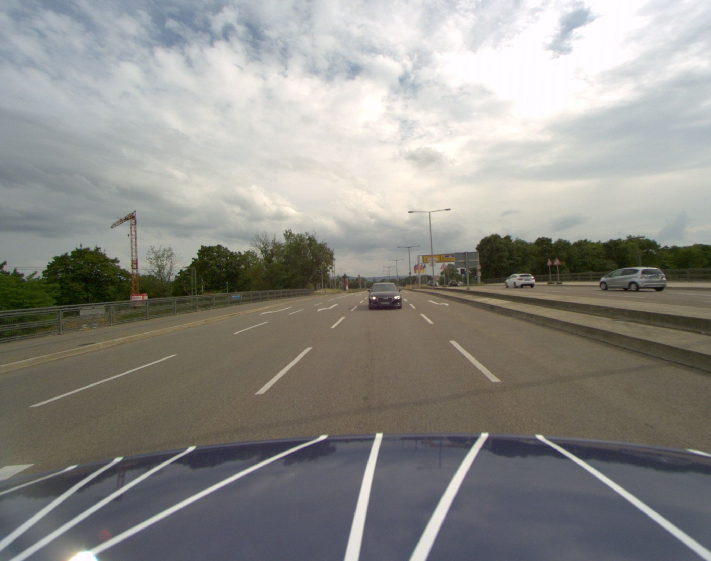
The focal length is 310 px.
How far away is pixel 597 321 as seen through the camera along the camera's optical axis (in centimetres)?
819

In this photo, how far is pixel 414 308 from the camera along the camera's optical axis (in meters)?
17.4

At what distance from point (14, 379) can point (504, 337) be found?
37.3ft

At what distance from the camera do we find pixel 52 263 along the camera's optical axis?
6373 centimetres

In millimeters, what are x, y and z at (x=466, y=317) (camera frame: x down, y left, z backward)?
(1530, -4576, -12391)

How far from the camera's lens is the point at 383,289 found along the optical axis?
19.1m

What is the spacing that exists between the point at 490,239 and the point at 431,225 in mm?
37469

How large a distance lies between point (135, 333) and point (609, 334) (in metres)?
15.4

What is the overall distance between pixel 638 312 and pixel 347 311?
12.5m

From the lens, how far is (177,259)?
74.9m

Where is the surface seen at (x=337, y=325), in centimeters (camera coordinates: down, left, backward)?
(168, 62, -1173)

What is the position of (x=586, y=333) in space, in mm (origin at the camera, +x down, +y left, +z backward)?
(1256, -5557, -7041)

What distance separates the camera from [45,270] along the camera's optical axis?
62.7 m

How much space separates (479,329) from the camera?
9573 mm

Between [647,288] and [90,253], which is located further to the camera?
[90,253]

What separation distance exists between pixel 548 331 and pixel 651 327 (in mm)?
2362

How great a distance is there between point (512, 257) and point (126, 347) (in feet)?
245

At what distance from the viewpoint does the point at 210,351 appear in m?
8.66

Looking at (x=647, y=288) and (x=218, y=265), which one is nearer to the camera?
(x=647, y=288)

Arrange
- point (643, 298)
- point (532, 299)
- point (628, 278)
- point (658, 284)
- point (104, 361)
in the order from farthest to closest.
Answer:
point (628, 278)
point (658, 284)
point (643, 298)
point (532, 299)
point (104, 361)

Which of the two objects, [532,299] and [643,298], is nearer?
[532,299]

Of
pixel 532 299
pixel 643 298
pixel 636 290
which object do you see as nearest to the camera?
pixel 532 299

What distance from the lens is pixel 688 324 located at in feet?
19.1
